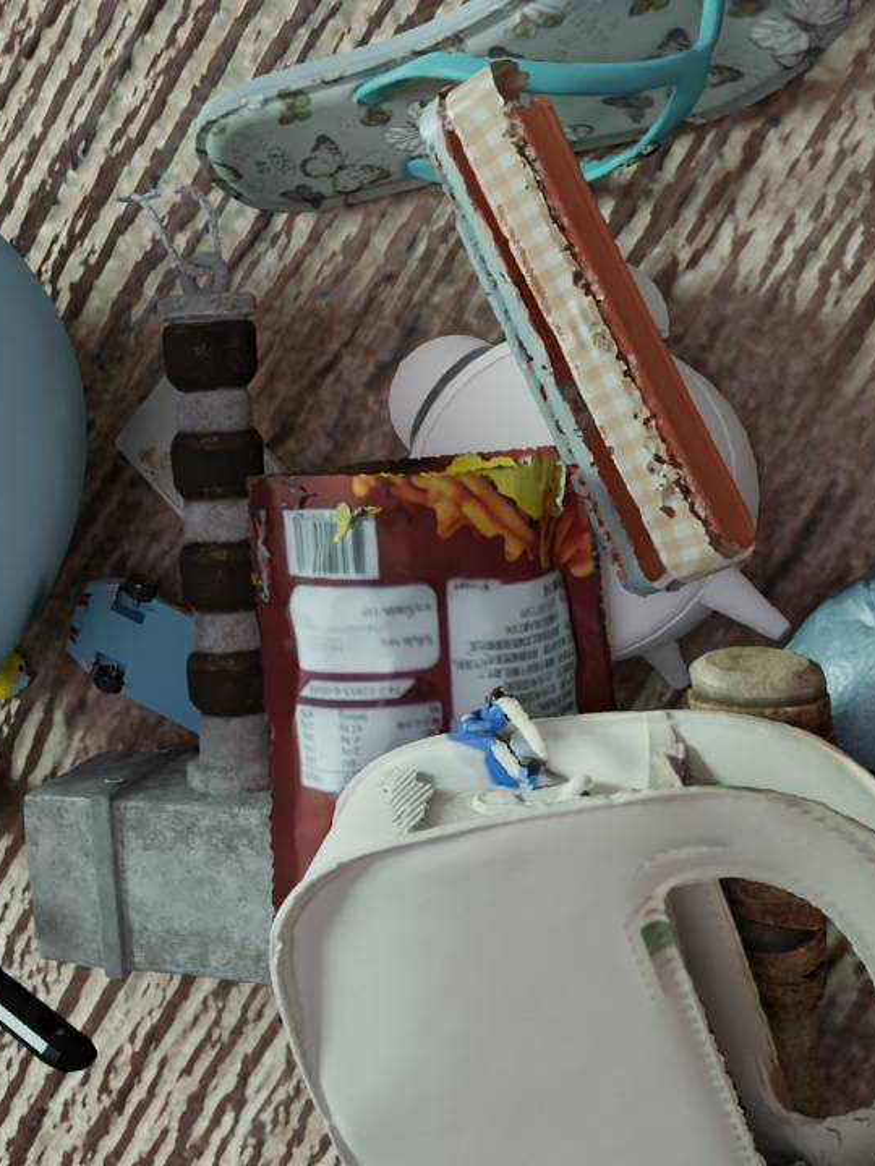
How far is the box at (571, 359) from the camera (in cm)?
48.9
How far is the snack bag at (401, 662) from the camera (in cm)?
52.2
